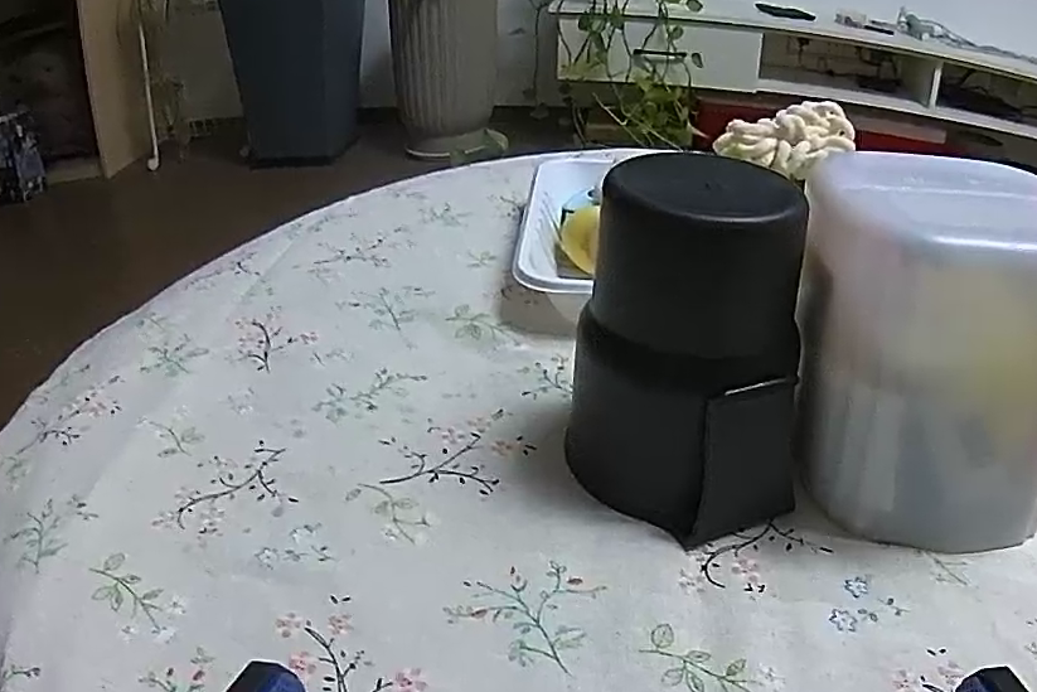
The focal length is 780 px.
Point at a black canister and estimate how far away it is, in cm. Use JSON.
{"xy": [683, 342], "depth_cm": 24.2}
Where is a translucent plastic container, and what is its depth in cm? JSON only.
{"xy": [956, 303], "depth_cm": 21.7}
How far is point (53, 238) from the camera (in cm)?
159.0
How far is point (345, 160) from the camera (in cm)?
191.2
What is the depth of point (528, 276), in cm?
35.3
